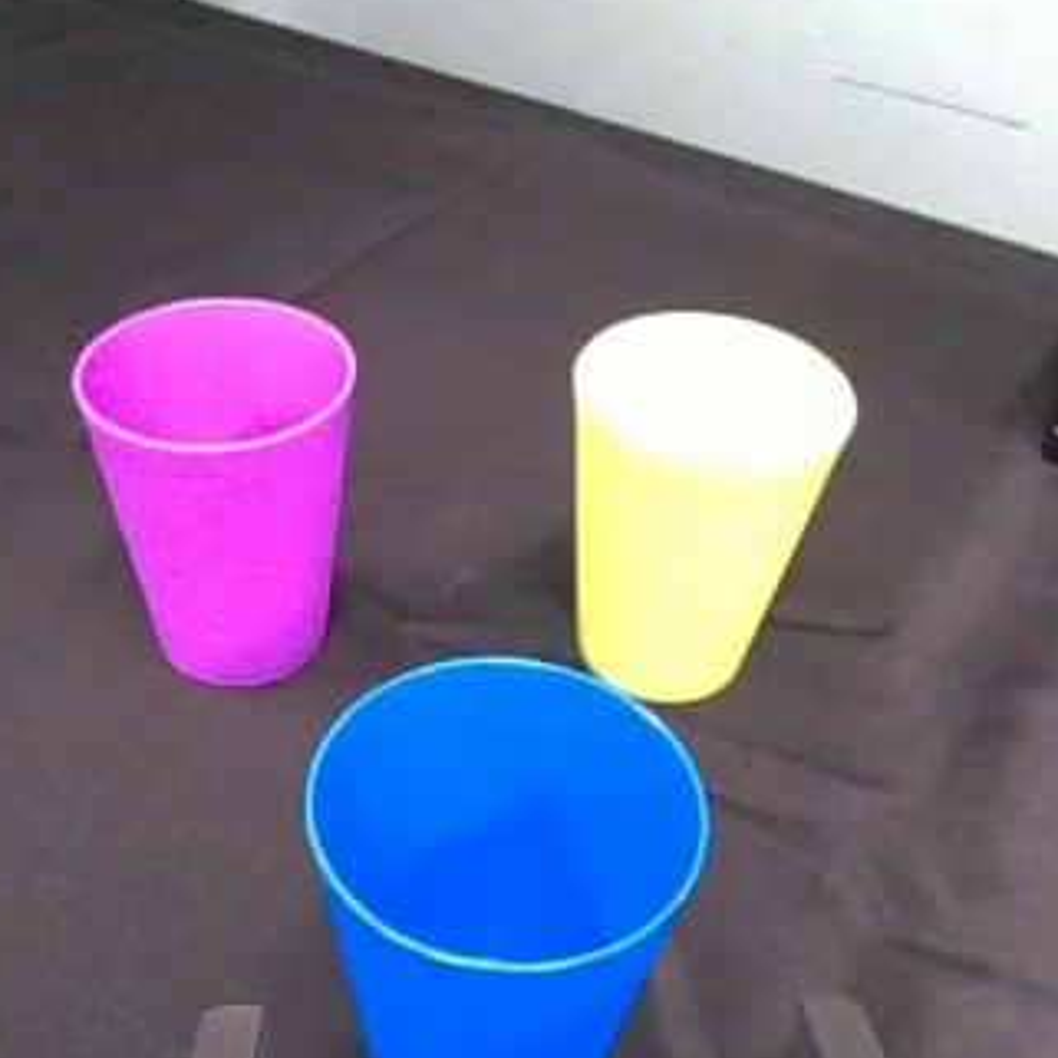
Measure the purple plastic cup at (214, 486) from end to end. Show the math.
Physical size ~ 9.6 cm
Endpoints: (214, 298), (214, 683)
Size in pixels = 683 - 298 = 385 px
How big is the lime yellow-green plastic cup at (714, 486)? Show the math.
Physical size ~ 9.5 cm
Endpoints: (712, 314), (717, 693)
Size in pixels = sqrt((717 - 712)**2 + (693 - 314)**2) = 379 px
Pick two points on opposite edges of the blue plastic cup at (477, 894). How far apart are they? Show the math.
Physical size ~ 5.9 cm
Endpoints: (305, 807), (643, 979)
Size in pixels = sqrt((643 - 305)**2 + (979 - 807)**2) = 379 px
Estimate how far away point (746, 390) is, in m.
0.32
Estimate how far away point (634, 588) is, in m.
0.31
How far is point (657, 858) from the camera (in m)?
0.22
